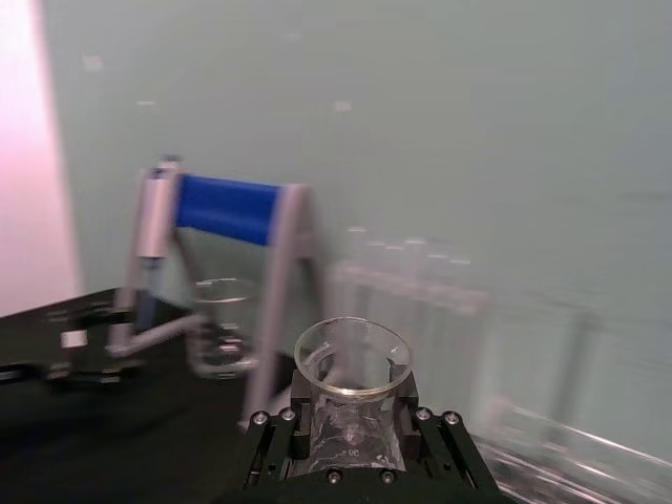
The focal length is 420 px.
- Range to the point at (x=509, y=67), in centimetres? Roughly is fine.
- 37 centimetres
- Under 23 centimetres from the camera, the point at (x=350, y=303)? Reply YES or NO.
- NO
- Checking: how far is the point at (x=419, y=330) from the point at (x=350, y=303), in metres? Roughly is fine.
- 0.08 metres
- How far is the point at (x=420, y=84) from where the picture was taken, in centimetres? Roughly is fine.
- 42 centimetres
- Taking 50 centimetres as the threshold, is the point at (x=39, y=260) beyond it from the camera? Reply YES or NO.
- YES
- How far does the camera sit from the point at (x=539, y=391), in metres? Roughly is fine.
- 0.41 metres
